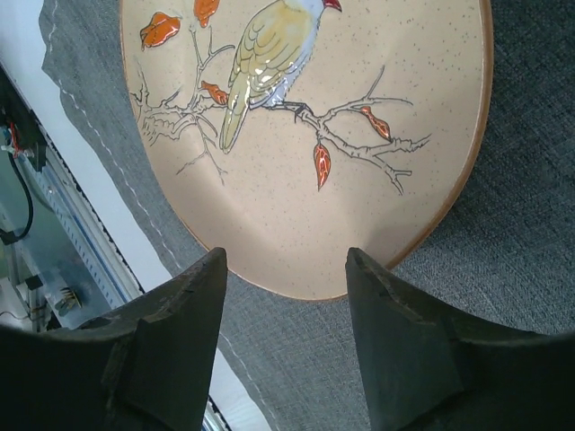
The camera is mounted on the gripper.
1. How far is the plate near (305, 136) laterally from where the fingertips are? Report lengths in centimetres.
1 to the right
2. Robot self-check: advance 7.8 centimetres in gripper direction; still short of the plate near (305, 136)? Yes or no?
no
